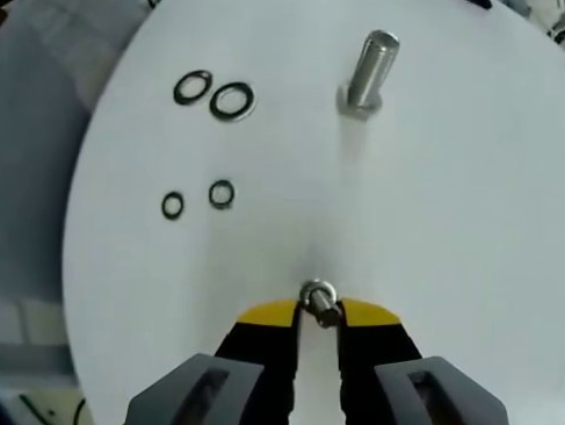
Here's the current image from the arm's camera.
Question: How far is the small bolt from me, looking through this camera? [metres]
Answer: 0.130 m

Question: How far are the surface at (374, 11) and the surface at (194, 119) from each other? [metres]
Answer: 0.215 m

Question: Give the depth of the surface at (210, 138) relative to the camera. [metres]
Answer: 0.159 m

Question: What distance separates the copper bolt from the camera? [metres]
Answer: No copper bolt in this image

